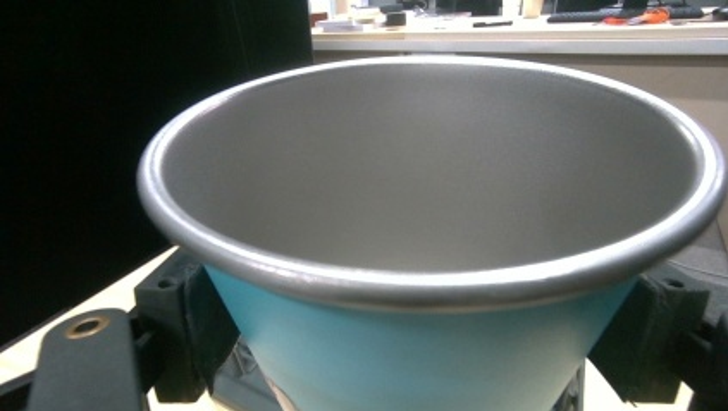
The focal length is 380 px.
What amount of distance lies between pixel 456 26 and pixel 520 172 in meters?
1.509

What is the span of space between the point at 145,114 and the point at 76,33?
0.181 metres

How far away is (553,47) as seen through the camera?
116.8 cm

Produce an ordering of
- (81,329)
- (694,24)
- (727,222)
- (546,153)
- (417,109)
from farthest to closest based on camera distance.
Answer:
1. (727,222)
2. (694,24)
3. (417,109)
4. (546,153)
5. (81,329)

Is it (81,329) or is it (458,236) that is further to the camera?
(458,236)

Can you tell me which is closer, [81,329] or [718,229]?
[81,329]

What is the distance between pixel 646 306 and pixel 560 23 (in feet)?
5.072

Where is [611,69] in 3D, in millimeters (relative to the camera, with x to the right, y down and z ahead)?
(754, -414, 1129)

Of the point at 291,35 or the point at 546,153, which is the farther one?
the point at 291,35

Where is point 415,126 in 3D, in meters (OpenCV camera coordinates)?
(0.017, -0.026, 0.124)

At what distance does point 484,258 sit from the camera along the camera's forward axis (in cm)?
12.7

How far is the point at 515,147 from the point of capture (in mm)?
103

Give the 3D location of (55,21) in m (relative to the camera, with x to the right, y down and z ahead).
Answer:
(-0.544, -0.326, 0.658)

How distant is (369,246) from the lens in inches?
5.68

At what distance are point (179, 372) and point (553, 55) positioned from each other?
54.45 inches

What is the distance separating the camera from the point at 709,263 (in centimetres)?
127.8

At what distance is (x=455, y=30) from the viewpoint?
137.2 cm

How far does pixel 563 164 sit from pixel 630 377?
0.048m

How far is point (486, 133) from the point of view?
110 millimetres

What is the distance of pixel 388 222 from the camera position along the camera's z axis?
0.465 ft

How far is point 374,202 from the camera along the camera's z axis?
0.138m

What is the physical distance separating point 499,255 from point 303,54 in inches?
47.47

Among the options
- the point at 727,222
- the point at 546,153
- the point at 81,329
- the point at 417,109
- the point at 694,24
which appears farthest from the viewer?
the point at 727,222
